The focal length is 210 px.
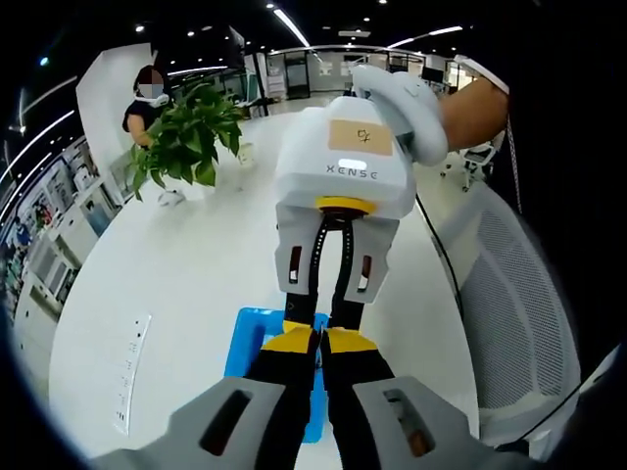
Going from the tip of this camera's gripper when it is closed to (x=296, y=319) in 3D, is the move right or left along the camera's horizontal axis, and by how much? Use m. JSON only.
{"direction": "left", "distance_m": 0.020}

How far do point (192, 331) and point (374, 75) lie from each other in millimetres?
398

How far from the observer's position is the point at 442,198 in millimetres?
1701

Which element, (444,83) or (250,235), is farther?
(444,83)

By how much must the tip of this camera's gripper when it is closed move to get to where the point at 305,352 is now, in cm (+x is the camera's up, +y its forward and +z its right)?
(0.4, -3.1, -0.9)

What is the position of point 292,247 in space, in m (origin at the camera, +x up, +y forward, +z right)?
(-0.009, 0.147, -0.018)

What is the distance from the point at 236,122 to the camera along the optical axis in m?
0.463

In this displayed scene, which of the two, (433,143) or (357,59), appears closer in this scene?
(433,143)

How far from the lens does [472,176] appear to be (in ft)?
5.941

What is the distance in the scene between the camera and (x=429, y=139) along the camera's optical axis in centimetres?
7.8

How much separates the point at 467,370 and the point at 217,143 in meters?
1.371

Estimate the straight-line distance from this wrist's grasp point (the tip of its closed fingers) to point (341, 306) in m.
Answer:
0.035

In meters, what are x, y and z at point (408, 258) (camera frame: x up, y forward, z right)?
(-0.045, 0.361, 0.169)

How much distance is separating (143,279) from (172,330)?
19.0 centimetres

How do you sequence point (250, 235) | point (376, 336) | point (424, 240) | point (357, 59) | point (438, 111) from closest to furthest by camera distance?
point (438, 111) < point (376, 336) < point (424, 240) < point (250, 235) < point (357, 59)

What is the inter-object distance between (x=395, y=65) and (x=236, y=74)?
4355 mm

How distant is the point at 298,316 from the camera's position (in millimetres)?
146

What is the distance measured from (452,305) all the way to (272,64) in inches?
262.02

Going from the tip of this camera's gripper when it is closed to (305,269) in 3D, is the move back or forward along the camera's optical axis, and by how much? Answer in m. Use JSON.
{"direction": "forward", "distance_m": 0.032}

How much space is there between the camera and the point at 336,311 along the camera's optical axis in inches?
5.76

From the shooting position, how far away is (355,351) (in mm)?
81

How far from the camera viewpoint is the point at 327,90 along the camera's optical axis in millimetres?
4922

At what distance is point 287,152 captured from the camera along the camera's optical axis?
0.265 ft

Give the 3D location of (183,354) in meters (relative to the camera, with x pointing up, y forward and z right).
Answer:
(-0.198, 0.246, -0.222)

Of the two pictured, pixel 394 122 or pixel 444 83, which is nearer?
pixel 394 122

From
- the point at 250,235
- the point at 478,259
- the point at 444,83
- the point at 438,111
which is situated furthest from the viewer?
the point at 444,83

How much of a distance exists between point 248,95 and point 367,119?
1.719 metres
